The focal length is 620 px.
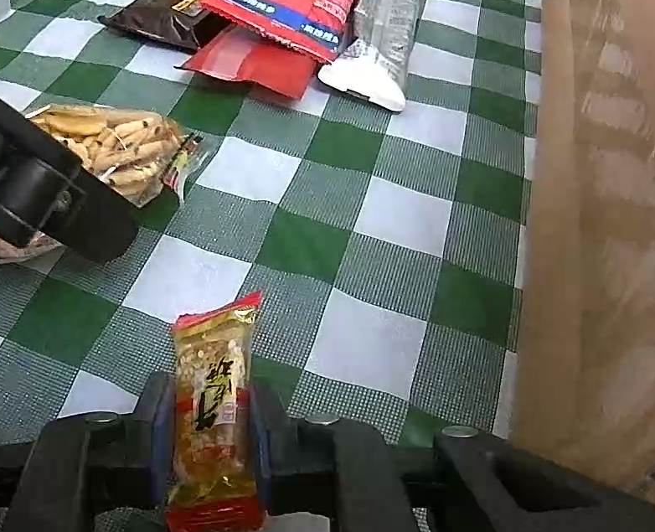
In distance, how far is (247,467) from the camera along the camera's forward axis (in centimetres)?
12.0

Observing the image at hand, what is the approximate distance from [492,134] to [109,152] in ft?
0.553

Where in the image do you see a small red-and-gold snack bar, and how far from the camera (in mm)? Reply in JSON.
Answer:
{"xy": [213, 411], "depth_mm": 128}

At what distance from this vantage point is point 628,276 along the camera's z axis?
0.394ft

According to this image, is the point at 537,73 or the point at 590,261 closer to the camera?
the point at 590,261

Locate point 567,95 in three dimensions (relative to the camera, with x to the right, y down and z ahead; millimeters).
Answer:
(92, -61, 217)

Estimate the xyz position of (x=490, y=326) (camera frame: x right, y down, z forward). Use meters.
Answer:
(0.055, 0.020, 0.206)

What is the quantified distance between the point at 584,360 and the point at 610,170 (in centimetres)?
4.8

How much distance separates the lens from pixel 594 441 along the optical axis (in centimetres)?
11.5

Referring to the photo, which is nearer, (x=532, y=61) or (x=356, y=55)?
(x=356, y=55)

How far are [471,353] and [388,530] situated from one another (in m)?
0.137

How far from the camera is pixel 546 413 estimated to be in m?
0.153

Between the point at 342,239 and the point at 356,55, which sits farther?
the point at 356,55

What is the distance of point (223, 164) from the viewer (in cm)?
23.7

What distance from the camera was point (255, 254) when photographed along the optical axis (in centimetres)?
21.1

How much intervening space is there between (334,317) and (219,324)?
0.058 meters

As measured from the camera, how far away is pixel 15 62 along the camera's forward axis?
267 millimetres

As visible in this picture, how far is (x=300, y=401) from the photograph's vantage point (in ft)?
0.589
